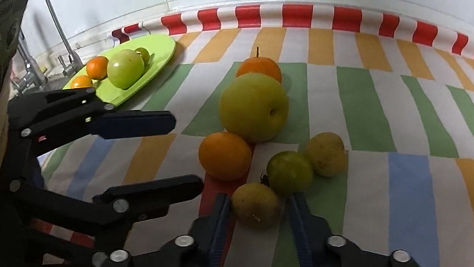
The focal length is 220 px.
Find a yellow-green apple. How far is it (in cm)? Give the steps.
Location: (253, 106)
Endpoints: (223, 90), (285, 123)
Size in the image = sqrt((285 - 223)**2 + (123 - 90)**2) = 70 px
Actual size ~ 4.8 cm
Distance from the camera = focal length * actual size / size in the image = 220 * 4.8 / 70 = 15.1 cm
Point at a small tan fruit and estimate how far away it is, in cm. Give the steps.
Location: (325, 152)
Endpoints: (316, 135), (338, 173)
Size in the image = sqrt((338 - 316)**2 + (173 - 135)**2) = 44 px
Actual size ~ 2.8 cm
Distance from the camera = focal length * actual size / size in the image = 220 * 2.8 / 44 = 14.0 cm
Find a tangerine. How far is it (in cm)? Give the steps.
Location: (225, 155)
Endpoints: (198, 148), (250, 163)
Size in the image = sqrt((250 - 198)**2 + (163 - 148)**2) = 54 px
Actual size ~ 3.5 cm
Distance from the camera = focal length * actual size / size in the image = 220 * 3.5 / 54 = 14.3 cm
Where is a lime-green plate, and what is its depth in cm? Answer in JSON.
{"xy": [160, 47], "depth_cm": 27.8}
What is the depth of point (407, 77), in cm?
20.7
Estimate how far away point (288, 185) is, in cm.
12.2
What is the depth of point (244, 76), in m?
0.15
